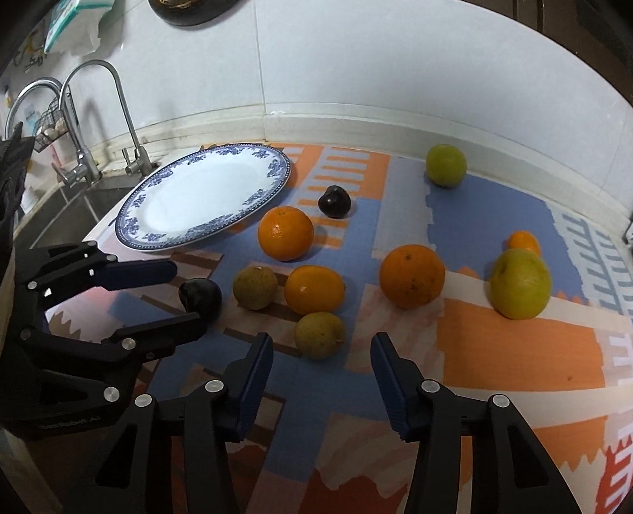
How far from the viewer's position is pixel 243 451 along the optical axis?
0.316ft

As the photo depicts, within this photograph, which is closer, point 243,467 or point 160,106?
point 243,467

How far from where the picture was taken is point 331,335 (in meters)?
0.121

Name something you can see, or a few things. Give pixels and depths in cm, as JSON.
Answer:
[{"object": "small yellow-brown fruit", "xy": [320, 335], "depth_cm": 12.1}, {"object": "blue-rimmed white plate", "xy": [204, 194], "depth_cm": 25.9}, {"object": "dark plum", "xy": [201, 296], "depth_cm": 14.1}]

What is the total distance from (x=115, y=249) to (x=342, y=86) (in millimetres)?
344

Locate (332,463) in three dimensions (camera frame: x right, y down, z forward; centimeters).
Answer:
(0.7, 10.0, 9.2)

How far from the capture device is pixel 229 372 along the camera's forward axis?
0.081 metres

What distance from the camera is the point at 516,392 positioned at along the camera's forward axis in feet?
0.333

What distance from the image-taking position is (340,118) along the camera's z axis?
310 mm

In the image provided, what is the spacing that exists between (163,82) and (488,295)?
0.571 m

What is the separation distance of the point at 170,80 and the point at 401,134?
0.410 m

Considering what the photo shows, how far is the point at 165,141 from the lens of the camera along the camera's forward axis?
1.328 feet

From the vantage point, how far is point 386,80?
0.261 m

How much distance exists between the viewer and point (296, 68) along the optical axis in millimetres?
278

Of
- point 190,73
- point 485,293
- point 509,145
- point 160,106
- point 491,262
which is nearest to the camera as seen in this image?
point 485,293

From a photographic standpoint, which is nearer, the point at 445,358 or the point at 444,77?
the point at 445,358

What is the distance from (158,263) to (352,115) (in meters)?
0.303

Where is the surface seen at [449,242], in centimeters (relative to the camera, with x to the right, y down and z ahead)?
(11.3, -1.4, 19.3)
